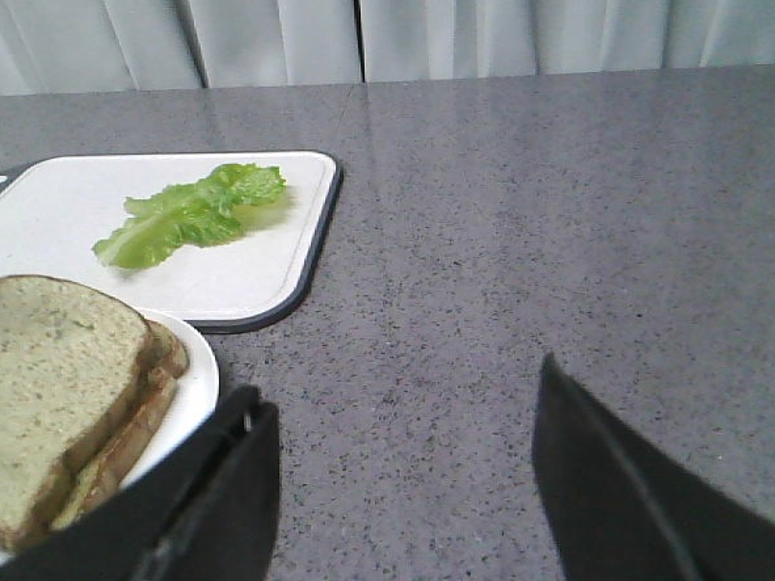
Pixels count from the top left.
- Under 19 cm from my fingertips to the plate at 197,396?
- no
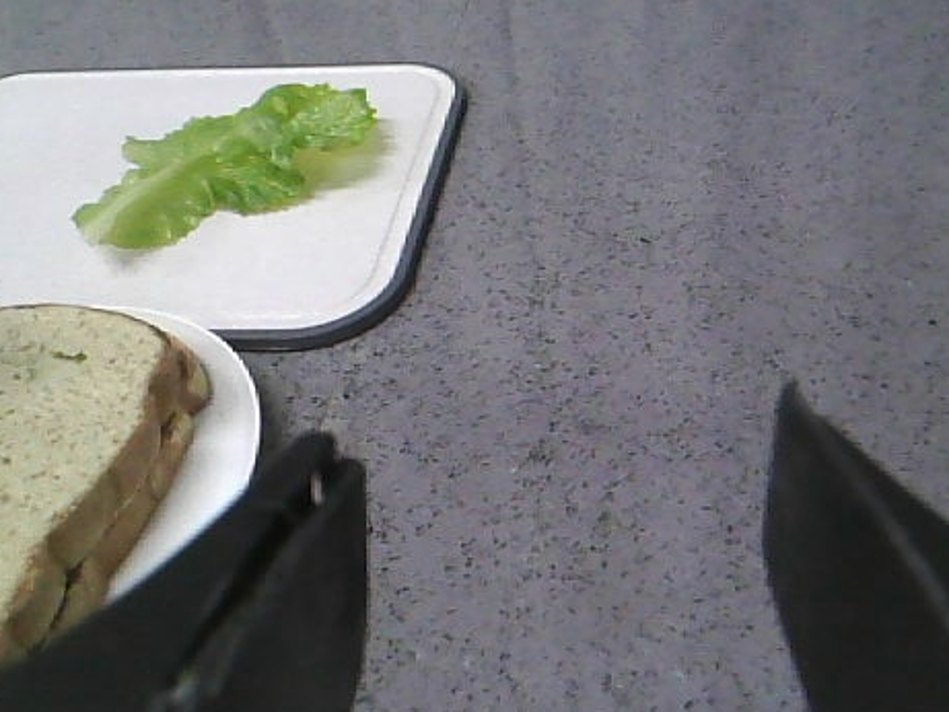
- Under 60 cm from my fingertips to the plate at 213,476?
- yes
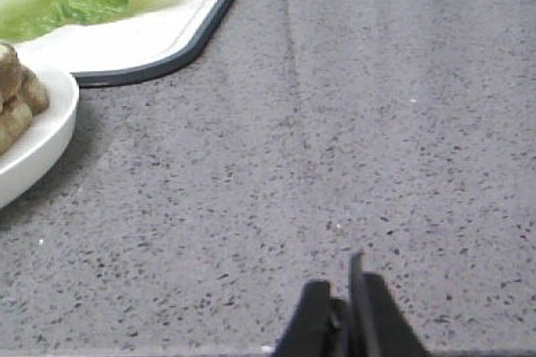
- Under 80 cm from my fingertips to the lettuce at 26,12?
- yes
